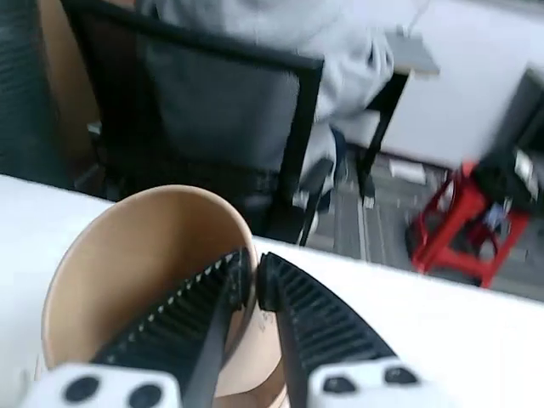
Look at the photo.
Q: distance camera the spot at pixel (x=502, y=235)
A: That's 156.1 centimeters.
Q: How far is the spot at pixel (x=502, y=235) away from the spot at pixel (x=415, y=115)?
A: About 79.4 centimeters.
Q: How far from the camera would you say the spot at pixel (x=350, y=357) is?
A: Roughly 8.5 centimeters.
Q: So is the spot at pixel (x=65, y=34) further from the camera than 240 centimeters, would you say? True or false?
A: False.
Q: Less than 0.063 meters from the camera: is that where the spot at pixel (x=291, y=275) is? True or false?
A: False.
